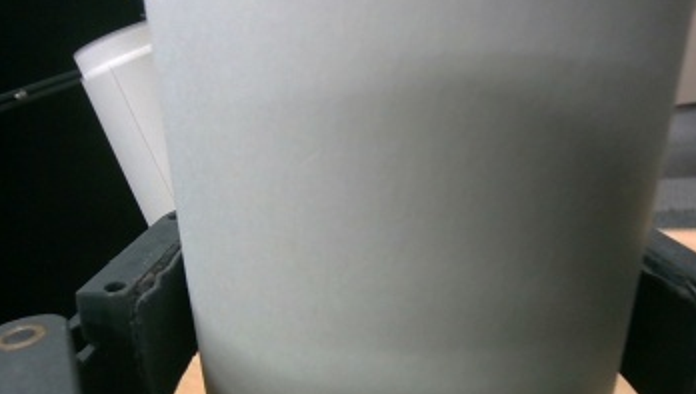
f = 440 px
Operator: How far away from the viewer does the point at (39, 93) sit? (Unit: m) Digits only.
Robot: 1.189
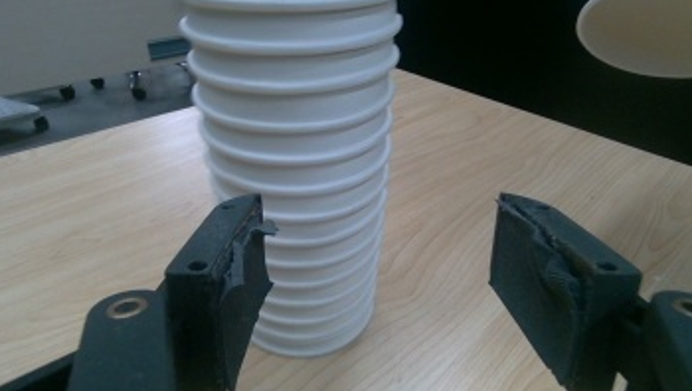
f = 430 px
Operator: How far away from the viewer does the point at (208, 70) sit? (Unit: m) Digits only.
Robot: 0.158
